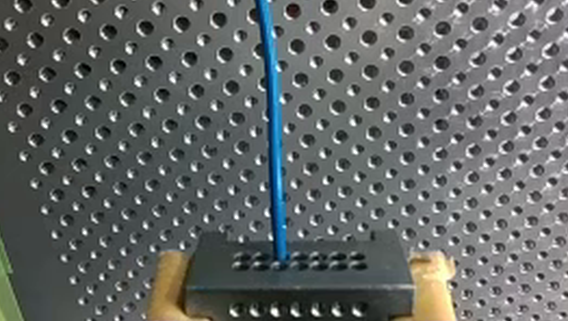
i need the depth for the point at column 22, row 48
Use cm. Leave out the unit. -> 36.2
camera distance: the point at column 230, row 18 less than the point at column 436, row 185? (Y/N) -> Y.
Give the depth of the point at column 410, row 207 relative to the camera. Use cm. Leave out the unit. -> 42.1
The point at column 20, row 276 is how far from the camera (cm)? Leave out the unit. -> 44.7
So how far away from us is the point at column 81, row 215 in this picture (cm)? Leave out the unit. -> 42.1
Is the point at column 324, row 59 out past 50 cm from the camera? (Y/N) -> N.
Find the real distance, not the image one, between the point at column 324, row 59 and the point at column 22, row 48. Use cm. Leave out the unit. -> 16.5
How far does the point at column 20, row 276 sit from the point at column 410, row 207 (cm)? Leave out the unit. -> 26.8
